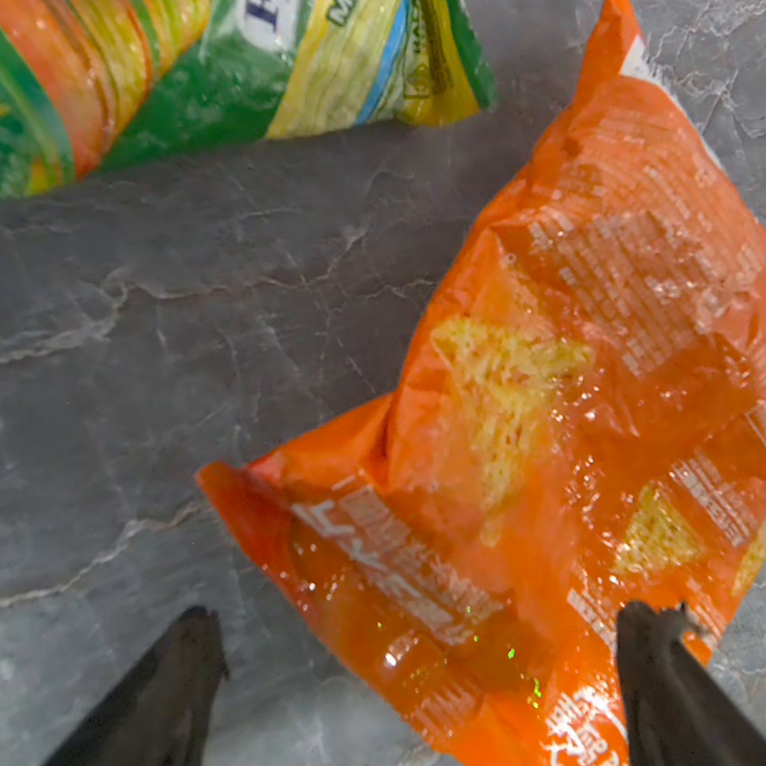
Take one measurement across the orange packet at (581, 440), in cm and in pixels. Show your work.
True span ≈ 11.7 cm
Opposite edges: (373, 688), (762, 226)
Apparent span = √((762 - 373)² + (688 - 226)²) = 604 px
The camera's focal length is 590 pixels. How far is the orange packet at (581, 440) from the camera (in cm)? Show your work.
Depth = focal length × true span / apparent span = 590 × 11.7 / 604 = 11.4 cm
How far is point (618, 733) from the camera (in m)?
0.082
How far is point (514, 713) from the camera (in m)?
0.124
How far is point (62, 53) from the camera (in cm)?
8.1
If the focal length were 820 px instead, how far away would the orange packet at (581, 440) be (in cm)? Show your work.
Depth = focal length × true span / apparent span = 820 × 11.7 / 604 = 15.9 cm
